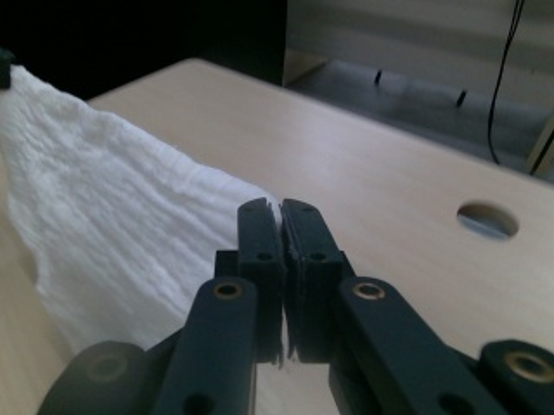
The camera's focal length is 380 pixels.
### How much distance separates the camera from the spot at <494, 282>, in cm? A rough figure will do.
31cm.

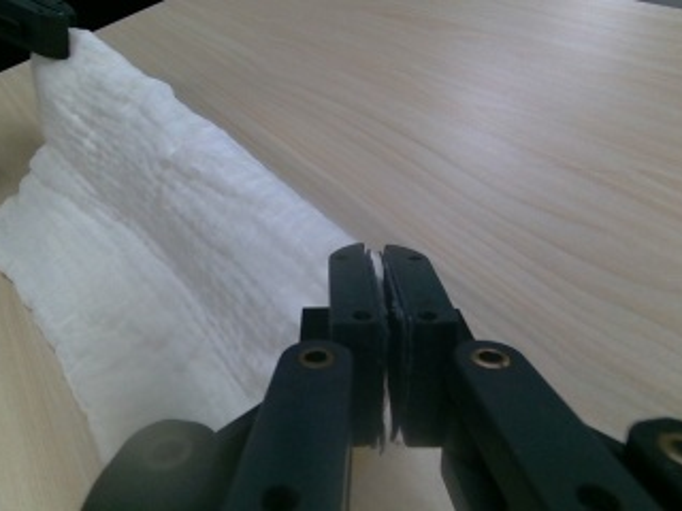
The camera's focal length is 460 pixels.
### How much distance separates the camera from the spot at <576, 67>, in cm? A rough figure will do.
30cm.

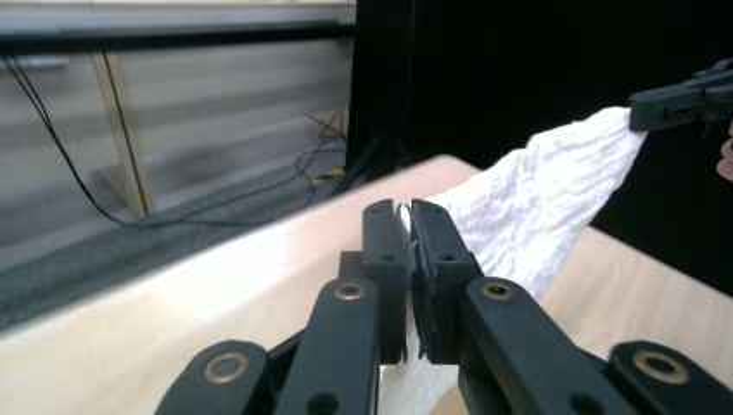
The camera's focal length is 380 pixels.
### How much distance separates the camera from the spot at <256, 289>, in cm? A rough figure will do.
39cm.

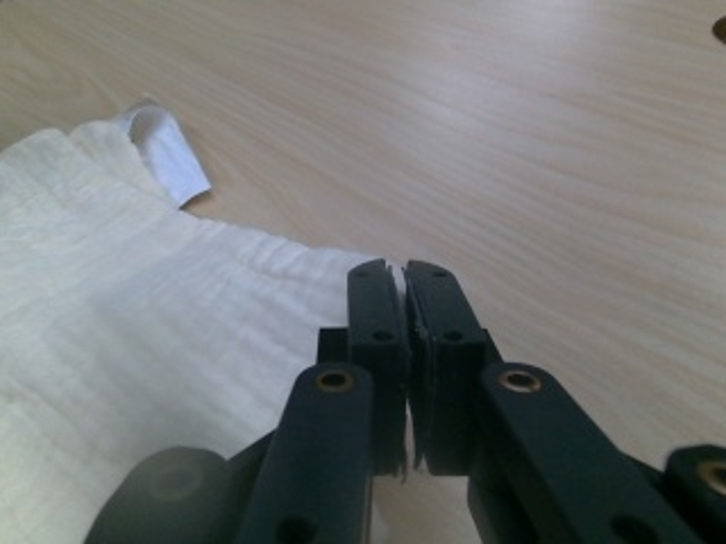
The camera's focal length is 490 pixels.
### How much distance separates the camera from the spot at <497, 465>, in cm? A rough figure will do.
7cm.

